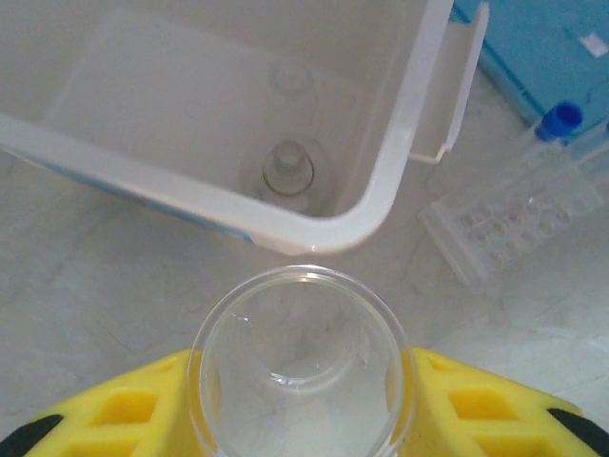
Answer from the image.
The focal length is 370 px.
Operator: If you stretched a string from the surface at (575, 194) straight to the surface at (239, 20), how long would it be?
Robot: 36.1 cm
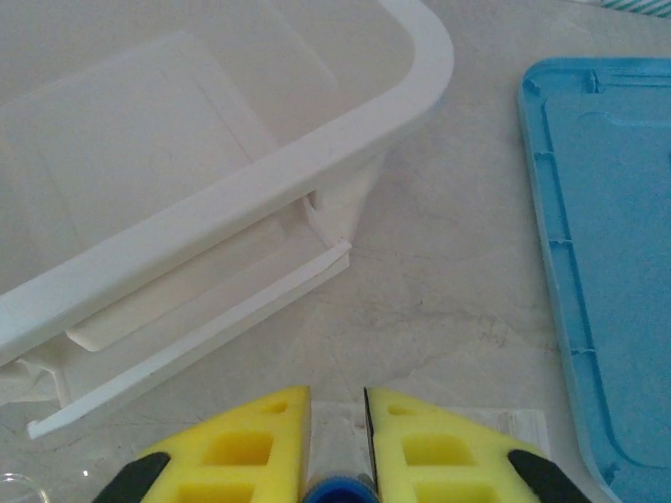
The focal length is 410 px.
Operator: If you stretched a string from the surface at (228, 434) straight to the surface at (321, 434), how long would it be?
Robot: 19.2 cm
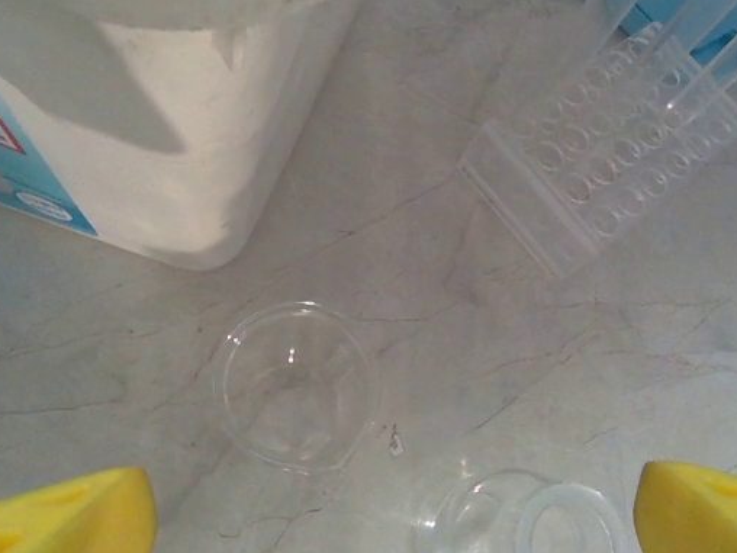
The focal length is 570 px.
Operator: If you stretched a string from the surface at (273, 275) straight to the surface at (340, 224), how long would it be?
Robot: 3.8 cm
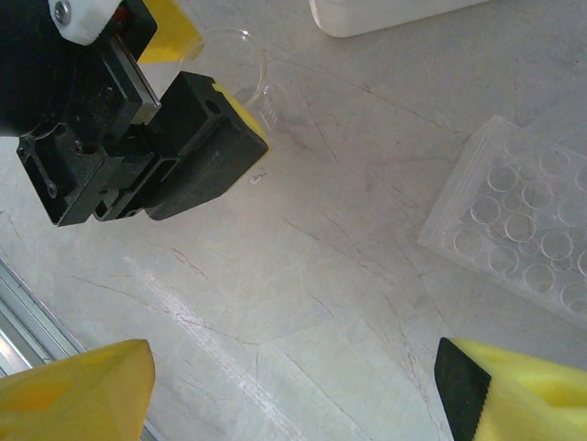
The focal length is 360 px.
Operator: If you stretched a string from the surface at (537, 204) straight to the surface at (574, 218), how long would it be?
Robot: 1.9 cm
